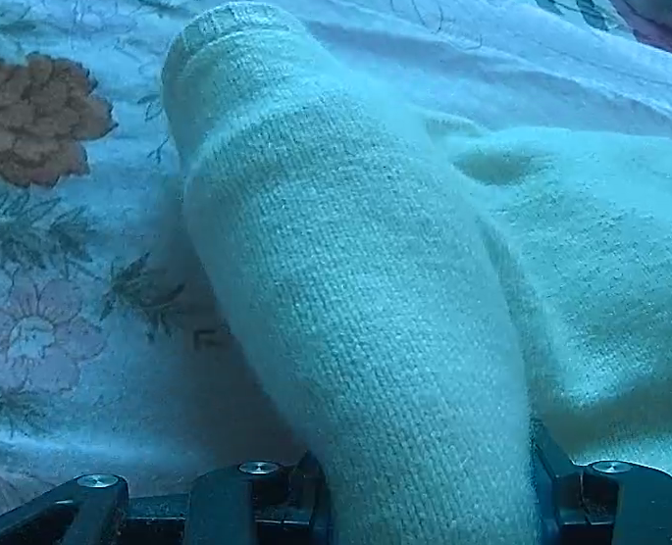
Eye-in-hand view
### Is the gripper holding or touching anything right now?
Yes, the sleeve of a pale knit garment is between its jaws.

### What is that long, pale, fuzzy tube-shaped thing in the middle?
A knitted sleeve

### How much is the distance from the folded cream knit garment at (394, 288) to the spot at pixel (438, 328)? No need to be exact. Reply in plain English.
About 1 cm, straight-line.

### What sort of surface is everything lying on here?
It's all lying on a pale fabric with a floral pattern.

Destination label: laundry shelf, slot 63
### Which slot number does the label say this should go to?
Slot 63

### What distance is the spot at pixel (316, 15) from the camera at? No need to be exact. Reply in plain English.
29 cm.

